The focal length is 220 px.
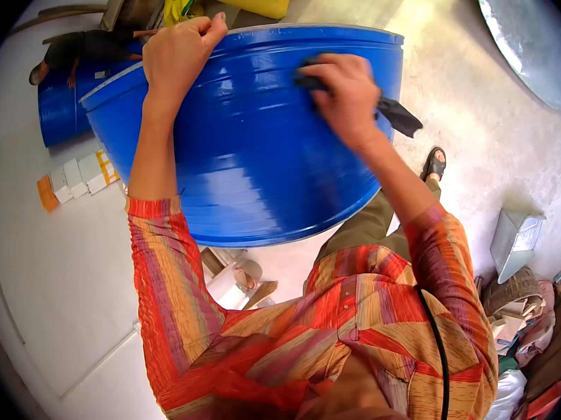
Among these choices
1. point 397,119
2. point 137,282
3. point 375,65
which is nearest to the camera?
point 137,282

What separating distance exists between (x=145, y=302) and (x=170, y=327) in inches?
1.78

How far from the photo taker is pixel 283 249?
1856 mm

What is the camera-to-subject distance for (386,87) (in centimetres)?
45.1

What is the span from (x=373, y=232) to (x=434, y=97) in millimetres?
782

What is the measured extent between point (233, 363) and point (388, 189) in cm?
29.3

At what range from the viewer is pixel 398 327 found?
18.9 cm

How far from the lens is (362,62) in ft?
0.691

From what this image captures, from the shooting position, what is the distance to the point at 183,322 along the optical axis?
0.188 meters

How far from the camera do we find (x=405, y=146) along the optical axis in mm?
948

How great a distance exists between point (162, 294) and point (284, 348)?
0.470 ft

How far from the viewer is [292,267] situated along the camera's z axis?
6.191 ft

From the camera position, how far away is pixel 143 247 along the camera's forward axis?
234mm

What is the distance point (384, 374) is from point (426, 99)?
1.128m

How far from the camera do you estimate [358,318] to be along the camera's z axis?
0.220 m

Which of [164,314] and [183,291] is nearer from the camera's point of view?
[164,314]

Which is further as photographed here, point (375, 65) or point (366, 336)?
point (375, 65)

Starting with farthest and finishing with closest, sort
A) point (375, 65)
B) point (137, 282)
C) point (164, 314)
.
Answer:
1. point (375, 65)
2. point (137, 282)
3. point (164, 314)

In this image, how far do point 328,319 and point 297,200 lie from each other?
302mm

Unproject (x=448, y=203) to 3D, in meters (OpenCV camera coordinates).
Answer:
(0.966, -0.041, 0.968)

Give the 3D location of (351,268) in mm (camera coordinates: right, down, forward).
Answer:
(165, 136, 471)

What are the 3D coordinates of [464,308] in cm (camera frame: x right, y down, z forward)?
(21.1, 11.4, 15.9)

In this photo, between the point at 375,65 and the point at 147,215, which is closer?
the point at 147,215
